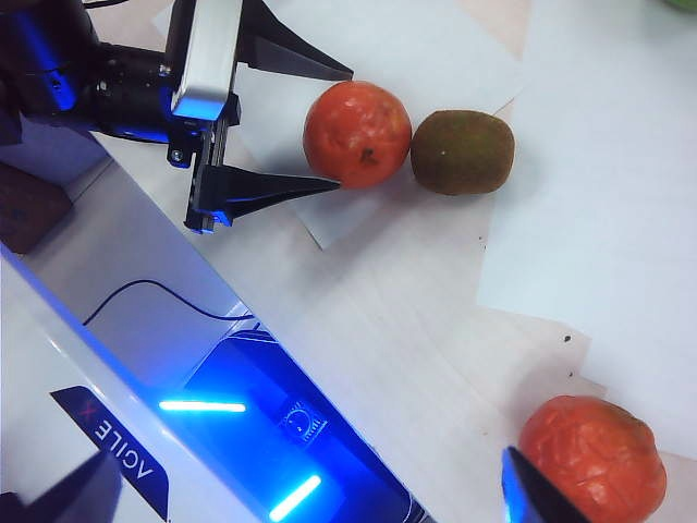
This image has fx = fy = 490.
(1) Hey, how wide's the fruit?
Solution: 7.5 cm
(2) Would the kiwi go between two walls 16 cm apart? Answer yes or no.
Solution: Yes
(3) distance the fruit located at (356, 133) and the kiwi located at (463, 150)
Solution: 7.3 cm
